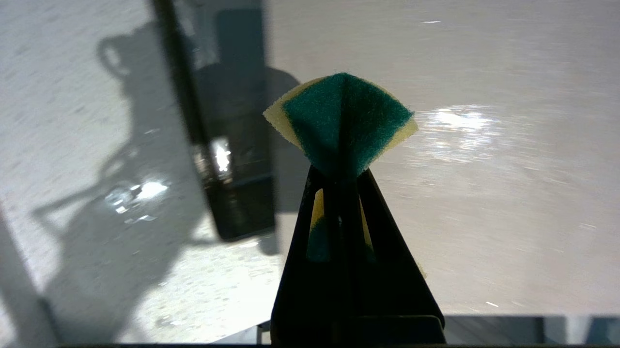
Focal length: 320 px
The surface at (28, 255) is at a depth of 27 centimeters.
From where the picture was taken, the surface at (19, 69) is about 25 centimeters away.
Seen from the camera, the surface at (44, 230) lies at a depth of 27 centimeters.
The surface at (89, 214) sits 28 centimeters from the camera.
